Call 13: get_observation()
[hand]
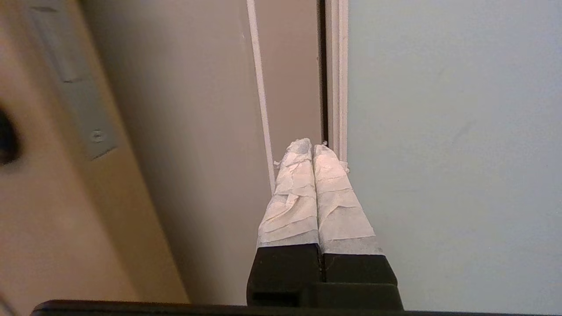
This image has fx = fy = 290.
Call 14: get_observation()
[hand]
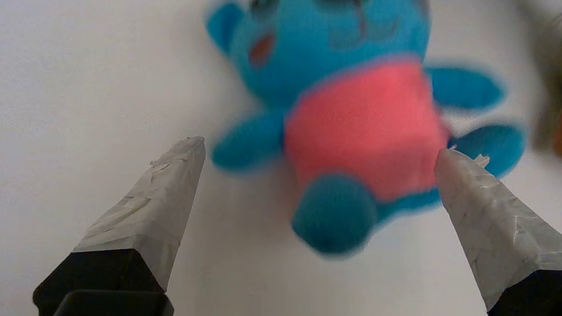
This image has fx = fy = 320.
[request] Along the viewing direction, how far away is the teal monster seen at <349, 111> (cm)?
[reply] about 15.9 cm
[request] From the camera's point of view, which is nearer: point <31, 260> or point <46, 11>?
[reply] point <31, 260>
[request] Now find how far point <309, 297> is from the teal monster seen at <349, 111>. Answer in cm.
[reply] about 10.8 cm
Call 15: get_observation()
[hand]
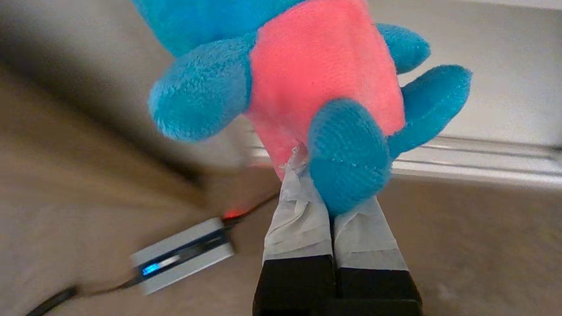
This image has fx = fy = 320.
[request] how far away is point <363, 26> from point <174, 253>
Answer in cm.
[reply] about 71.5 cm
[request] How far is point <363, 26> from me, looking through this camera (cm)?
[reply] about 12.6 cm
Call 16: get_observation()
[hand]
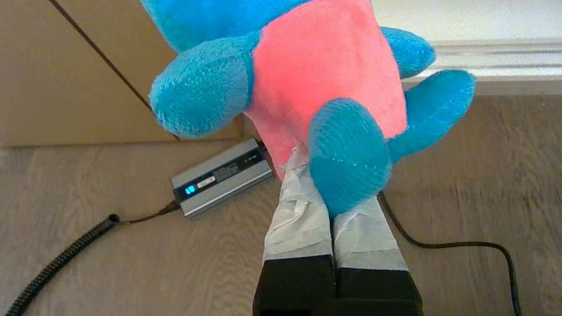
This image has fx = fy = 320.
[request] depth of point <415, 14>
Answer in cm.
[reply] about 79.1 cm
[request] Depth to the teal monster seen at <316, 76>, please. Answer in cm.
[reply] about 12.4 cm
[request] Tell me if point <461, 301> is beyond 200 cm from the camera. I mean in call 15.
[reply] no
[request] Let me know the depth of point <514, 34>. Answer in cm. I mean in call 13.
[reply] about 25.0 cm
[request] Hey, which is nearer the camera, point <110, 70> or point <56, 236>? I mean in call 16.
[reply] point <110, 70>
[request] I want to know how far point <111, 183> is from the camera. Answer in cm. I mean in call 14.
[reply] about 20.0 cm
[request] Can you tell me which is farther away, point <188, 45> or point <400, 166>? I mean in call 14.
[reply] point <188, 45>
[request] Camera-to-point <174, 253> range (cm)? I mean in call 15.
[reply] about 72.8 cm
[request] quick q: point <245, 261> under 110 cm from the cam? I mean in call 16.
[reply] yes
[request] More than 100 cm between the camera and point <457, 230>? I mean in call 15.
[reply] no
